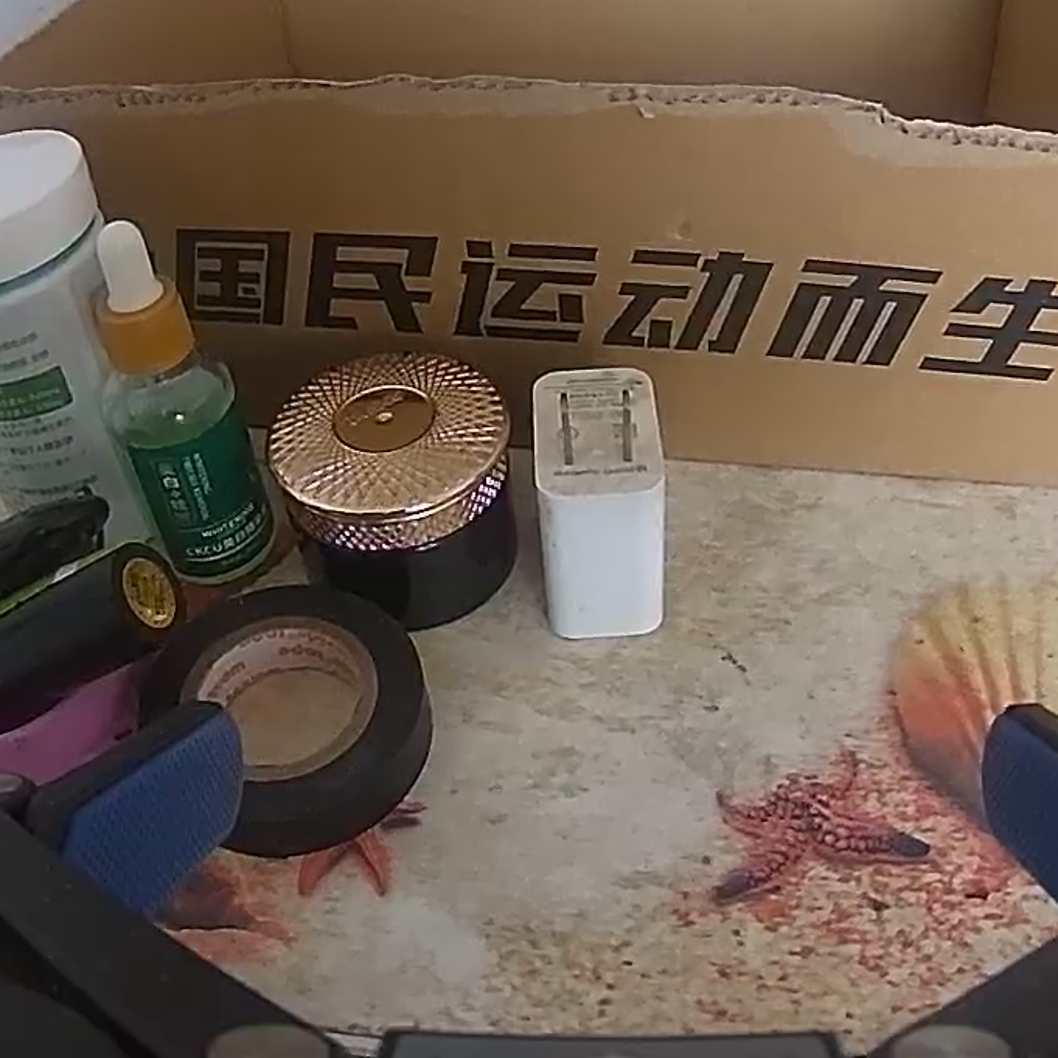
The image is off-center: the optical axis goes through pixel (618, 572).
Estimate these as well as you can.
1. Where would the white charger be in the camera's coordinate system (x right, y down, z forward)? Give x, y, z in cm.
(-0.1, 1.2, 24.2)
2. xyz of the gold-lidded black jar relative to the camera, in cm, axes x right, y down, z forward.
(-4.4, 0.9, 24.7)
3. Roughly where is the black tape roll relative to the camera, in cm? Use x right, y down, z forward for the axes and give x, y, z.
(-7.0, 6.1, 25.3)
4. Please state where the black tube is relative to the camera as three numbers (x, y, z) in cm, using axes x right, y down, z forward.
(-11.8, 4.4, 22.4)
